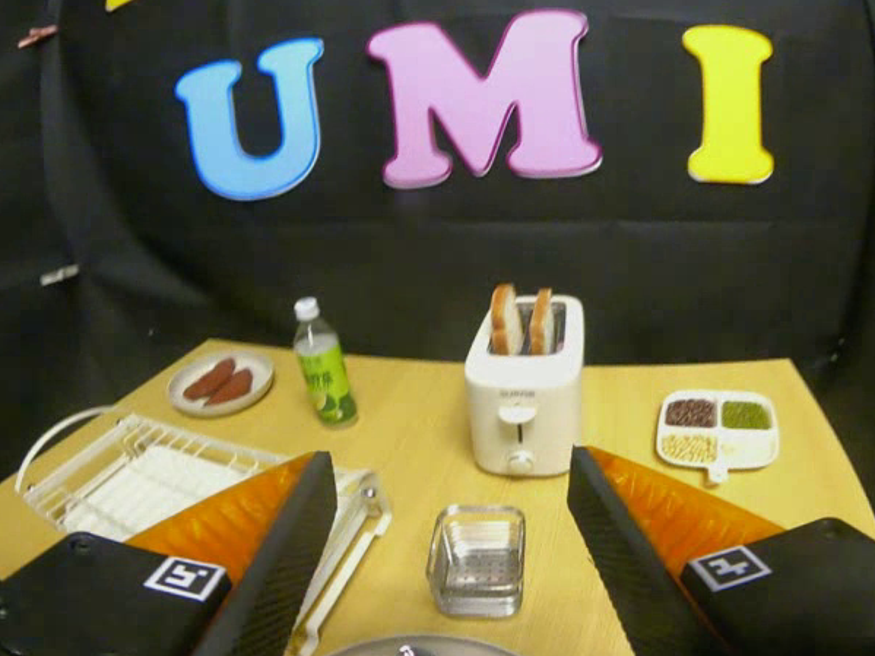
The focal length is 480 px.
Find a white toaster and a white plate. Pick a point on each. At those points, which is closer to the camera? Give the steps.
White toaster: pixel (522, 384), depth ≈ 44.0 cm
White plate: pixel (249, 358), depth ≈ 80.3 cm
Compare the depths: 44.0 < 80.3
Answer: white toaster
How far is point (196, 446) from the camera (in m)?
0.560
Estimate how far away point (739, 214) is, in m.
0.677
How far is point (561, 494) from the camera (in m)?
0.459
